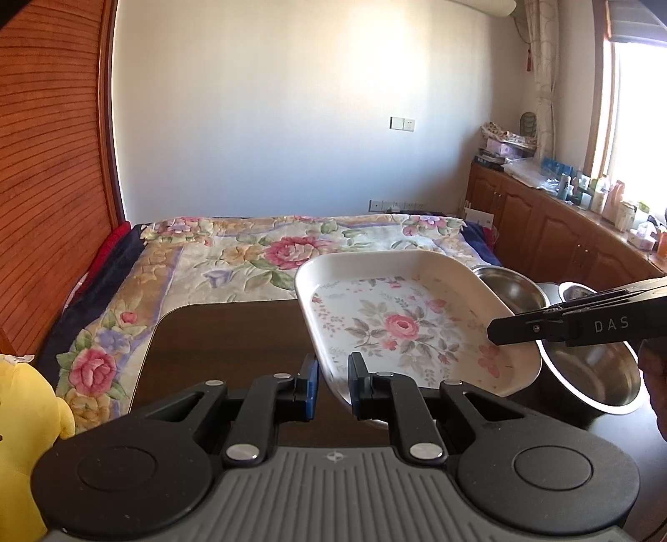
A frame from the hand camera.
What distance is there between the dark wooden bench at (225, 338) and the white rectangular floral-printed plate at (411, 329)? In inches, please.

8.9 in

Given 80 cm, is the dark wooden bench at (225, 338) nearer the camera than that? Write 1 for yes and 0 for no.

1

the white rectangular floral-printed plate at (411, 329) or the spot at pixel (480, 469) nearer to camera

The spot at pixel (480, 469)

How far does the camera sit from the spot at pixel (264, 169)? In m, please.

1.877 m

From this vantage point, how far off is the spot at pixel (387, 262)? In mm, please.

240 mm

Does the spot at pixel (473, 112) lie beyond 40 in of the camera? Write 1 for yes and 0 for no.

1

